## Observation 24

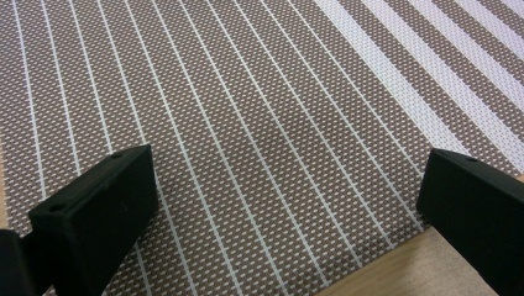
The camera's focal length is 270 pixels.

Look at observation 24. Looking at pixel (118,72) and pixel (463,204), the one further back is pixel (118,72).
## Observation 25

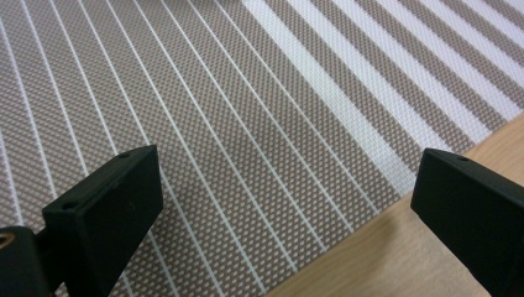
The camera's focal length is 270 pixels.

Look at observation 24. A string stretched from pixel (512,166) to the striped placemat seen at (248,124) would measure 10.2 cm.
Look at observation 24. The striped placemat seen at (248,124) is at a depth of 10.7 cm.
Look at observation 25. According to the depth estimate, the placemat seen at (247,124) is 11.5 cm from the camera.
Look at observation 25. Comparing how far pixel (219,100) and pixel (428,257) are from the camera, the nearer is pixel (428,257).
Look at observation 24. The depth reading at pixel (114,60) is 12.0 cm.
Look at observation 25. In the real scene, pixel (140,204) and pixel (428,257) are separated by 10.0 cm, point to point.
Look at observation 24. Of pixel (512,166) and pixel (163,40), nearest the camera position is pixel (512,166).
